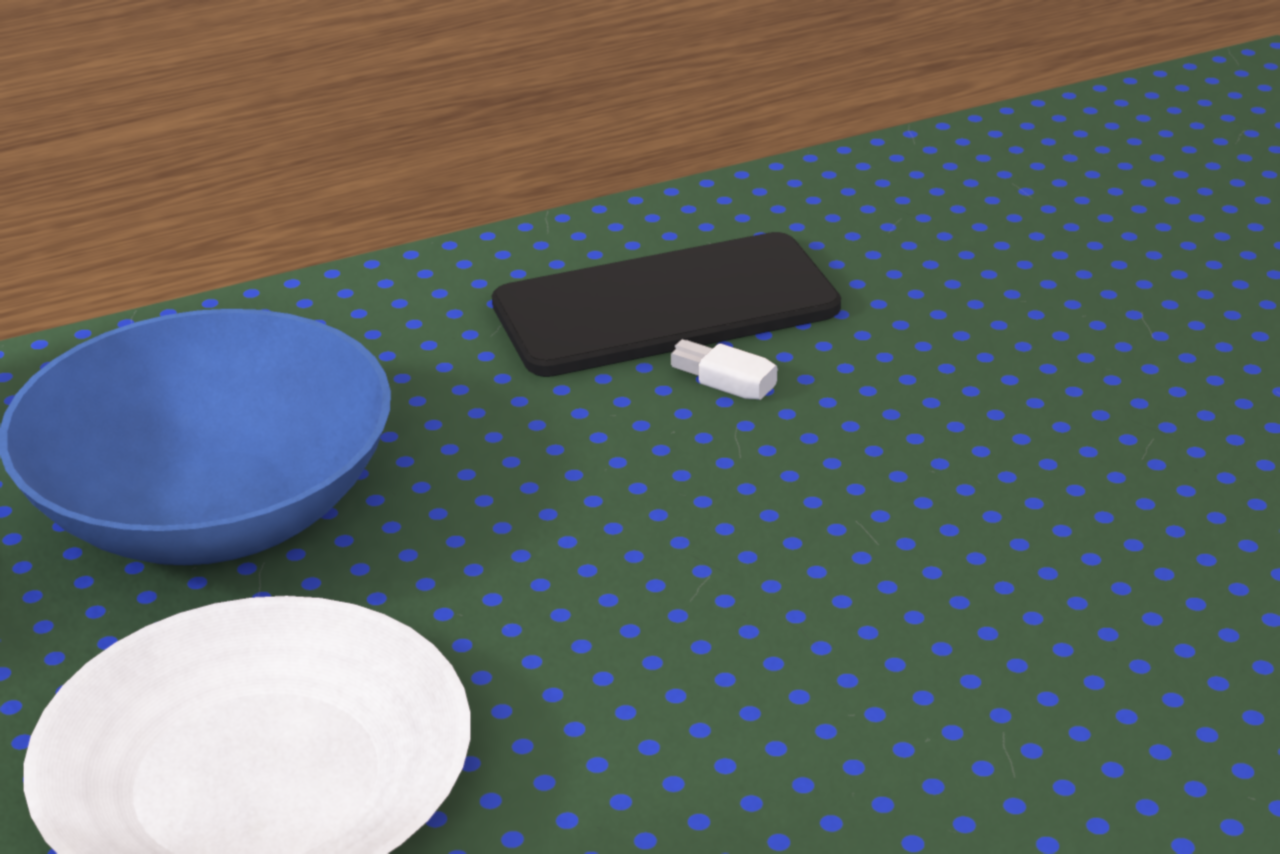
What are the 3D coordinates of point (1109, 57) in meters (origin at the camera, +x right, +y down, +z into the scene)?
(0.585, -0.461, 2.649)

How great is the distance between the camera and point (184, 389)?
0.848 metres

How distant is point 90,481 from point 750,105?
1826 millimetres

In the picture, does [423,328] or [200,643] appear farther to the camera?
[423,328]

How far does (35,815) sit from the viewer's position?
0.654 m

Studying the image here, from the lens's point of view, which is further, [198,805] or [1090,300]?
[1090,300]

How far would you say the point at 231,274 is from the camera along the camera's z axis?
2.259m

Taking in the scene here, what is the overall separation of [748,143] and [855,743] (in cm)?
183.0

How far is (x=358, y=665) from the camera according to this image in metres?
0.721

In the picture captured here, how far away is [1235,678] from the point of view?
725 mm

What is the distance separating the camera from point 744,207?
3.273 ft

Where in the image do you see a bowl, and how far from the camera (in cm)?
(197, 433), 84.4 cm

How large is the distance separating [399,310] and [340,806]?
11.98 inches

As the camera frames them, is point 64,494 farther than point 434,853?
Yes

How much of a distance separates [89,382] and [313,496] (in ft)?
0.441

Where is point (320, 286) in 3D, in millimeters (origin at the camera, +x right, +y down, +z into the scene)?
(-142, -63, 946)

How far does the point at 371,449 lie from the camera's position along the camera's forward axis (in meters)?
0.772

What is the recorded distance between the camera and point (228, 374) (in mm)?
850

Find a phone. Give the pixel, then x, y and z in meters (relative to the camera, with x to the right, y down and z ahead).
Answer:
[663,303], at (0.010, -0.053, 0.914)
